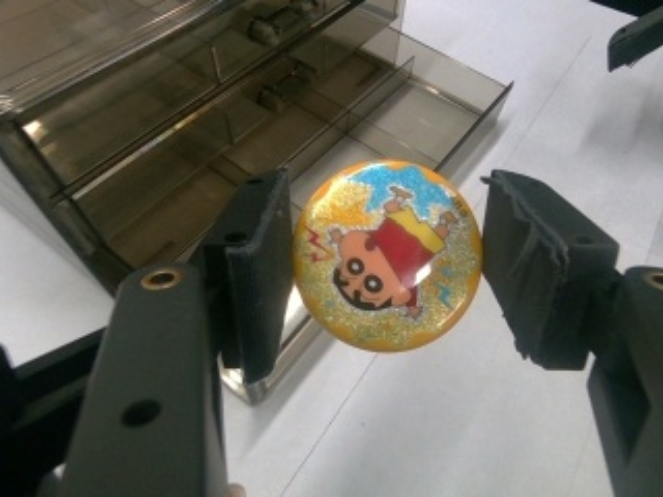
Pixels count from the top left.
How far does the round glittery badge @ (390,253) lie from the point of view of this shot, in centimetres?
9.3
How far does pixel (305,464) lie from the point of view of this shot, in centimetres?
17.5
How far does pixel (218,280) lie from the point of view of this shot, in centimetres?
8.2
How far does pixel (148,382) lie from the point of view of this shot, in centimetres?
5.7
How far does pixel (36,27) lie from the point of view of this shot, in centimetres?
15.0
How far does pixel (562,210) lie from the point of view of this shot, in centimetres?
8.7
